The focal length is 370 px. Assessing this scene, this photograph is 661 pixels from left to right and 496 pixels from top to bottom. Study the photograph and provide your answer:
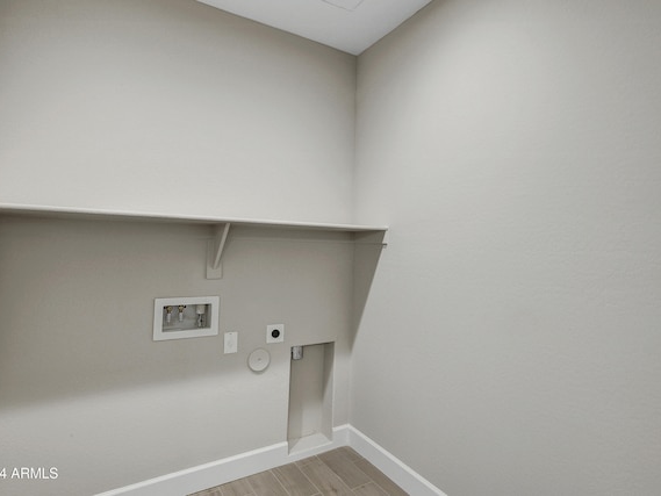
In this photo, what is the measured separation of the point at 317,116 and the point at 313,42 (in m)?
0.44

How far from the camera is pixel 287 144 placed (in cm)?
213

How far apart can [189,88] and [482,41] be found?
1386 millimetres

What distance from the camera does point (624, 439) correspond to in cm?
106

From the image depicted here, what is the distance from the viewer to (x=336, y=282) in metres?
2.30

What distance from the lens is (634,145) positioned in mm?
1053

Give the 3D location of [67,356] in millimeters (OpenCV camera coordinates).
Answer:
(-1124, 464, 1636)

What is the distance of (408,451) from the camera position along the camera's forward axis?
187 cm

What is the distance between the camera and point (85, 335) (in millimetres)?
1666

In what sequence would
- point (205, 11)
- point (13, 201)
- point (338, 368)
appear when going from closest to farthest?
point (13, 201) → point (205, 11) → point (338, 368)

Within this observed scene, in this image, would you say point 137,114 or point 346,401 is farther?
point 346,401

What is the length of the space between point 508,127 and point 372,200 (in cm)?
91

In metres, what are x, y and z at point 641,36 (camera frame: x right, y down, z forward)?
(0.92, -0.62, 1.05)

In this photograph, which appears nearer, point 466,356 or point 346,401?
point 466,356

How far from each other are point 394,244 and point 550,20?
3.80 ft

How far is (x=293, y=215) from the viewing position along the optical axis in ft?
7.05

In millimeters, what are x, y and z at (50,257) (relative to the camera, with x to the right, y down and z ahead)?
(-1174, 39, 1606)

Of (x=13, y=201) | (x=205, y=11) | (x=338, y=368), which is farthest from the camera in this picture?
(x=338, y=368)

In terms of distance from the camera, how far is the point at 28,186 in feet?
5.16

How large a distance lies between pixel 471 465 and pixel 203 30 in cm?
240

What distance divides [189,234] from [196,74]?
0.80 metres

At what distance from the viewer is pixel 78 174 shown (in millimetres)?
1654

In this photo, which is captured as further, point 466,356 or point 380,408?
point 380,408
